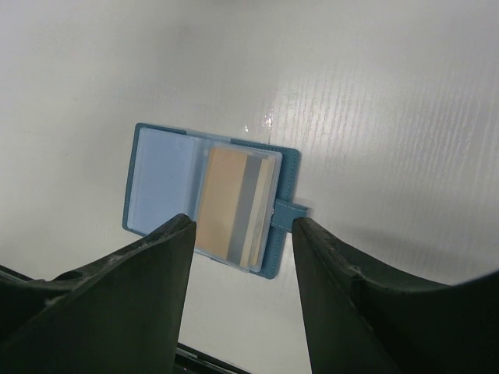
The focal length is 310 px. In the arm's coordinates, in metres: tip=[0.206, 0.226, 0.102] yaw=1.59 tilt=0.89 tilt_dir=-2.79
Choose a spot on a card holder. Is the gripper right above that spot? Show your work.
Card holder: at (232, 185)
Going straight down, the gripper lands at: (287, 205)
Offset right in the picture: about -0.045 m
Offset up in the picture: about 0.014 m
Picture right, in the arm's axes = (cos(yaw), sin(yaw)) = (cos(1.59), sin(1.59)) = (-0.019, 1.000)
Picture up, in the arm's axes = (-sin(yaw), cos(yaw)) = (-1.000, -0.019)
Move = offset right * picture right + offset up * picture up = -0.045 * (-0.019, 1.000) + 0.014 * (-1.000, -0.019) = (-0.013, -0.045) m
Target = tip + move = (0.206, 0.226) + (-0.013, -0.045) = (0.193, 0.181) m
Length of the move = sqrt((-0.013)^2 + (-0.045)^2) = 0.047 m
Lined up (within 0.02 m)? 0.047 >= 0.02, so no
